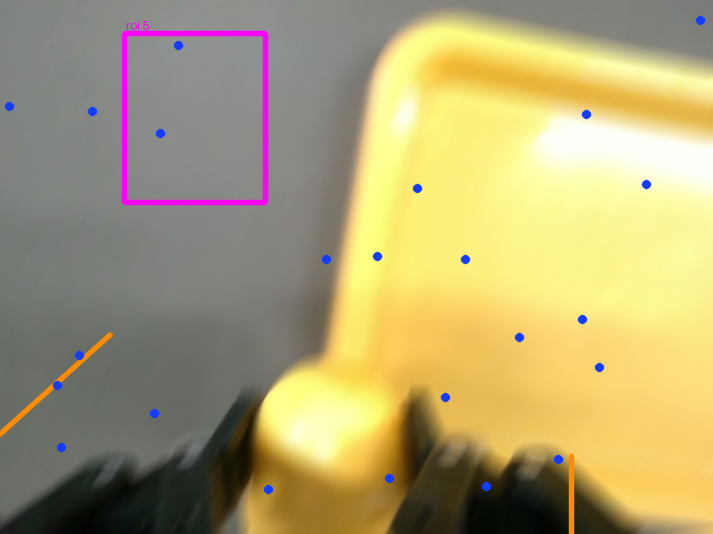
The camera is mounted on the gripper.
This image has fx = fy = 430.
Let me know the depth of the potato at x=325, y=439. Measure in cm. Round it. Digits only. 13
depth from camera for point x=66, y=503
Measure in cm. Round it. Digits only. 9
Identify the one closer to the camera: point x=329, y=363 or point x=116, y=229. point x=329, y=363
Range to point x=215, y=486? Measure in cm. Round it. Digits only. 10
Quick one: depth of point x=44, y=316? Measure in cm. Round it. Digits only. 27
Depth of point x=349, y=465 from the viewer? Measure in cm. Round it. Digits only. 13
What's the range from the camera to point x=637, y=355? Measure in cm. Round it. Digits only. 28
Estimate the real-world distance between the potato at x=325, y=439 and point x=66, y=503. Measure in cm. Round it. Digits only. 6
